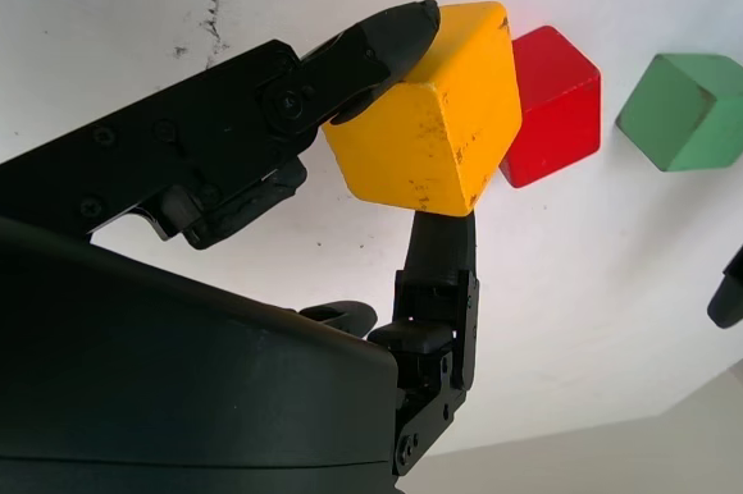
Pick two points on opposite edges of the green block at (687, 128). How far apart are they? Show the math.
Physical size ≈ 6.3 cm
Endpoints: (687, 54), (687, 169)
Size in pixels = 169 - 54 = 115 px
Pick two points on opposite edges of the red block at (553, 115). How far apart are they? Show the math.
Physical size ≈ 6.4 cm
Endpoints: (548, 174), (562, 36)
Size in pixels = sqrt((562 - 548)^2 + (174 - 36)^2) = 139 px
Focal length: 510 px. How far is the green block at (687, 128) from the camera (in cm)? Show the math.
Depth = focal length * physical size / size in pixels = 510 * 6.3 / 115 = 27.9 cm
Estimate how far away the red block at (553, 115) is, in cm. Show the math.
Depth = focal length * physical size / size in pixels = 510 * 6.4 / 139 = 23.5 cm
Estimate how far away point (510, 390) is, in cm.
60.0
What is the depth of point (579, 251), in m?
0.41
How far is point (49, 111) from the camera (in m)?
0.22
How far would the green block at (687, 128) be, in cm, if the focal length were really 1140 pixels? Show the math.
Depth = focal length * physical size / size in pixels = 1140 * 6.3 / 115 = 62.5 cm
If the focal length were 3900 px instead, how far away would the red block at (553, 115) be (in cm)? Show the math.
Depth = focal length * physical size / size in pixels = 3900 * 6.4 / 139 = 179.6 cm
